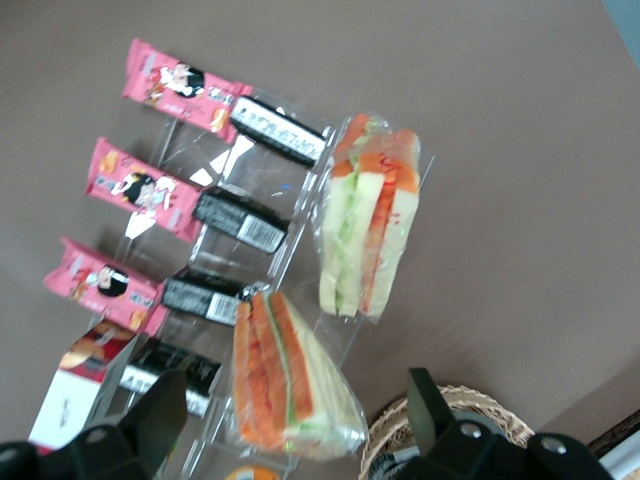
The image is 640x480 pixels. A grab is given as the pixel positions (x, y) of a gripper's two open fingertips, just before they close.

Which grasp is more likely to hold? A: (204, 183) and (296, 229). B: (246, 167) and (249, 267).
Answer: B

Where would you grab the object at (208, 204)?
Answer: [[234, 246], [258, 188]]

